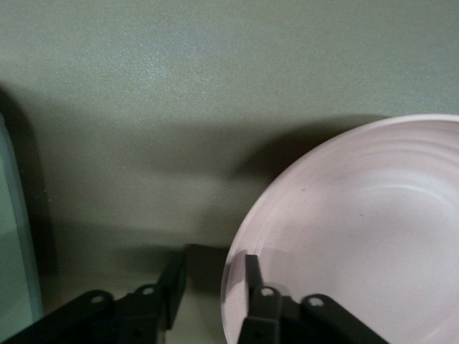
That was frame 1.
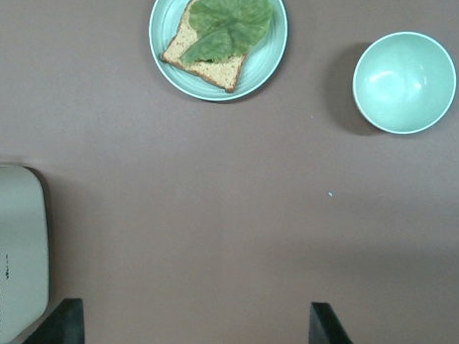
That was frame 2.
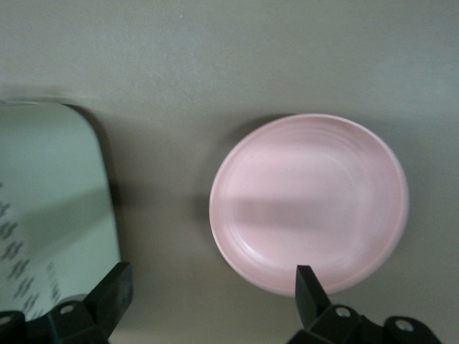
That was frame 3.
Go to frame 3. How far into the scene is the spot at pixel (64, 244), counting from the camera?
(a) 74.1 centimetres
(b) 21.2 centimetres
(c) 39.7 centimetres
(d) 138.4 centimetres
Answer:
b
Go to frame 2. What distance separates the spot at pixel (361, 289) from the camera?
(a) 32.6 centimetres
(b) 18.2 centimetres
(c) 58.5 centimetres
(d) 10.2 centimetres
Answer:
c
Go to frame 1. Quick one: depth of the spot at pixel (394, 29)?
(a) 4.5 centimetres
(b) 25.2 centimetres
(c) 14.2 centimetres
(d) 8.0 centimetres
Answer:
c
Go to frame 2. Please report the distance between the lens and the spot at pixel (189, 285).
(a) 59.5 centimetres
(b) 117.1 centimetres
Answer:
a
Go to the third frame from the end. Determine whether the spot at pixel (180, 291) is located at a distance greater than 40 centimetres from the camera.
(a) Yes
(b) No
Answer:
b
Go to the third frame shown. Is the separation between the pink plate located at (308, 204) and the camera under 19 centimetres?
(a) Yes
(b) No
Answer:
b
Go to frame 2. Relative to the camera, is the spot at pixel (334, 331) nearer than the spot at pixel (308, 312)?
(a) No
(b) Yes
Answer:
b
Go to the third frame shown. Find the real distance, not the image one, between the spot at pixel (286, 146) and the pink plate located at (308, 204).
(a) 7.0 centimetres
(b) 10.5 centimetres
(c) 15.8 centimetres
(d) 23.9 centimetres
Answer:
a
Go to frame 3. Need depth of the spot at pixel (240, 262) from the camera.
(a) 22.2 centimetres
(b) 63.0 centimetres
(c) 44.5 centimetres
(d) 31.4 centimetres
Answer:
d
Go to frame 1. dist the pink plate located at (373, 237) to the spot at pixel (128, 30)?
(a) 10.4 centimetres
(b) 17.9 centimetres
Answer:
b
